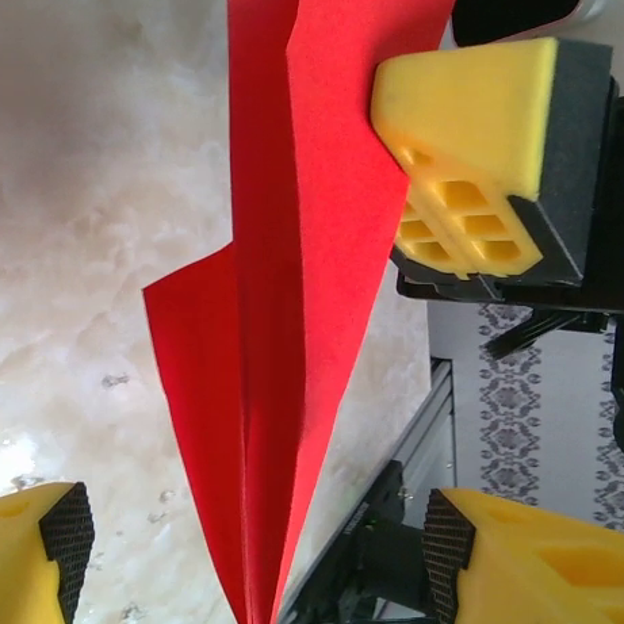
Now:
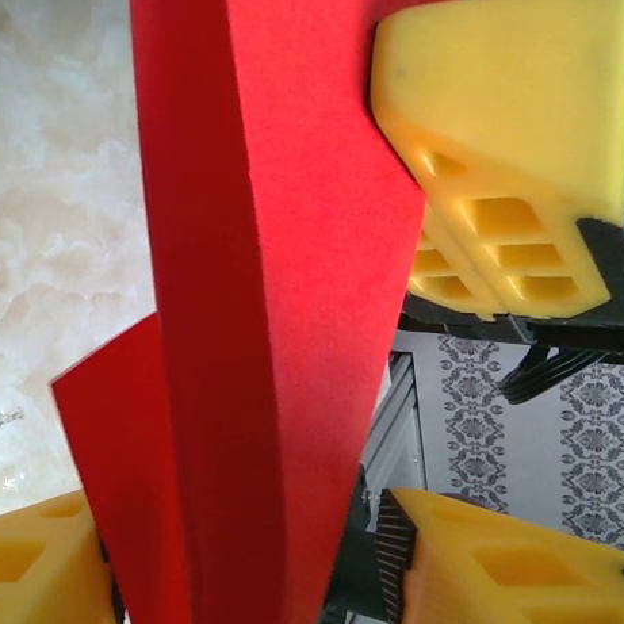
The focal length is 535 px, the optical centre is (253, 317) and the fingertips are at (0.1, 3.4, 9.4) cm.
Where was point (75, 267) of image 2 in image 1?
[175, 252]
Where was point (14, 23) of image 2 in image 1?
[144, 34]
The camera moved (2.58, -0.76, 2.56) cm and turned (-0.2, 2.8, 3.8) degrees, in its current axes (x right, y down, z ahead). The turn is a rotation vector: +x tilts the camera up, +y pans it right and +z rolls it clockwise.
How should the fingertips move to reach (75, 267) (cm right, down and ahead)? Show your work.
In image 1: (175, 252)
Lens distortion: small
With the camera's turn undone = (175, 252) rotated by (0.2, -2.8, -3.8) degrees = (144, 256)
Parallax in x = 144 - 75 = 69 px
Pixels from centre = 144 - 253 = -109 px
Depth = (focal length * move right - pixels from centre * move ahead) / parallax = (535 * 2.58 - (-109) * 2.56) / 69 = (1380.3 - (-279.04)) / 69 = 1659.34 / 69 = 24.0 cm
Right of the camera = (x - centre x) * depth / focal length = (75 - 253) * 24.0 / 535 = -8.0 cm
Down from the camera = (y - centre y) * depth / focal length = (267 - 317) * 24.0 / 535 = -2.2 cm
Offset = (right, down, depth) - fingertips = (-8.0, -2.2, 24.0) - (0.1, 3.4, 9.4) = (-8.1, -5.6, 14.6) cm
Would closing now pinch that exact spot? no
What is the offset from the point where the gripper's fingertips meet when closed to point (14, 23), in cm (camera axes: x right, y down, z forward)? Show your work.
In image 1: (144, 34)
Lens distortion: small
With the camera's turn undone = (144, 34) rotated by (0.2, -2.8, -3.8) degrees = (97, 37)
Parallax in x = 97 - 14 = 83 px
Pixels from centre = 97 - 253 = -156 px
Depth = (focal length * move right - pixels from centre * move ahead) / parallax = (535 * 2.58 - (-156) * 2.56) / 83 = (1380.3 - (-399.36)) / 83 = 1779.66 / 83 = 21.4 cm
Right of the camera ~ -9.7 cm
Down from the camera ~ -11.9 cm
Offset = (right, down, depth) - fingertips = (-9.7, -11.9, 21.4) - (0.1, 3.4, 9.4) = (-9.8, -15.3, 12.0) cm
Would closing now pinch that exact spot? no
